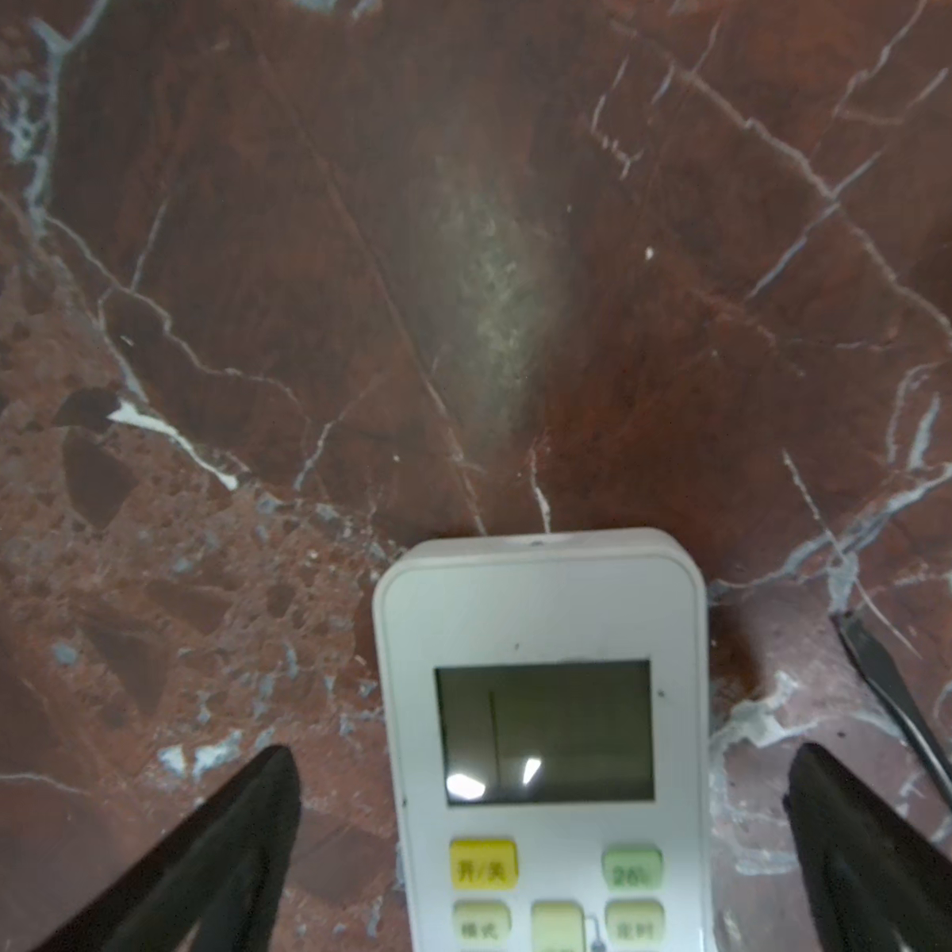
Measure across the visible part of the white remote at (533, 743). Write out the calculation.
Real span: about 5.5 cm
Opposite edges: (388, 747), (708, 739)
Span in pixels = sqrt((708 - 388)^2 + (747 - 739)^2) = 320 px
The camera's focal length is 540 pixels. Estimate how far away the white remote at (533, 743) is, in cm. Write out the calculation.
Depth = focal length * real span / span in pixels = 540 * 5.5 / 320 = 9.3 cm
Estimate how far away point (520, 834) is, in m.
0.097
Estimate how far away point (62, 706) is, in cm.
11.3
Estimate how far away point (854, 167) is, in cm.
8.9
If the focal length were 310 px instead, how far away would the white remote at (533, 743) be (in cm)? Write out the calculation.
Depth = focal length * real span / span in pixels = 310 * 5.5 / 320 = 5.3 cm
